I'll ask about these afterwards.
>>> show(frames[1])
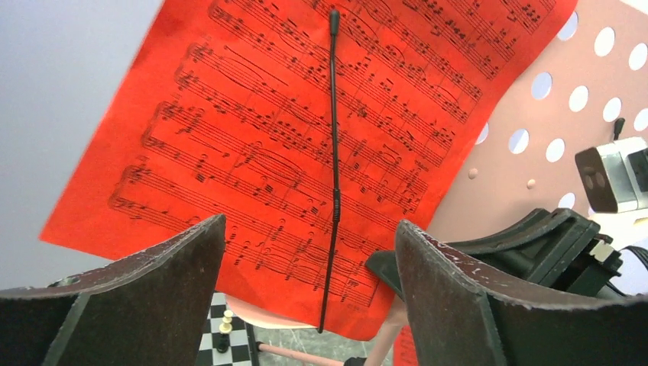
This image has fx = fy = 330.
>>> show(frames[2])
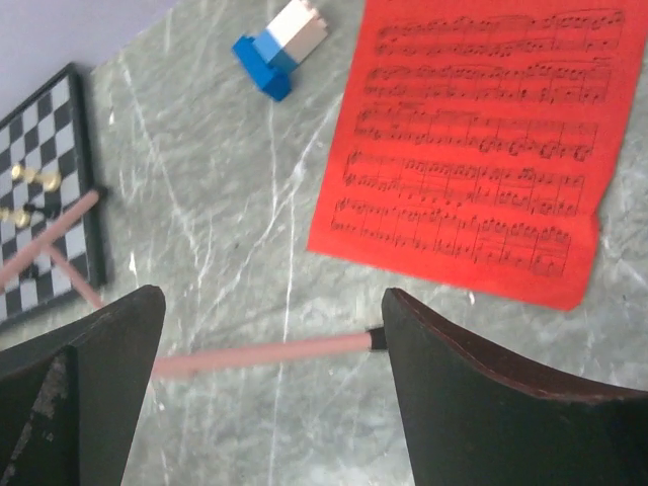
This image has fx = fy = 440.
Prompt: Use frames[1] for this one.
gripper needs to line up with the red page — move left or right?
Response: left

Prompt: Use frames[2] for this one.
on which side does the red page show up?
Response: right

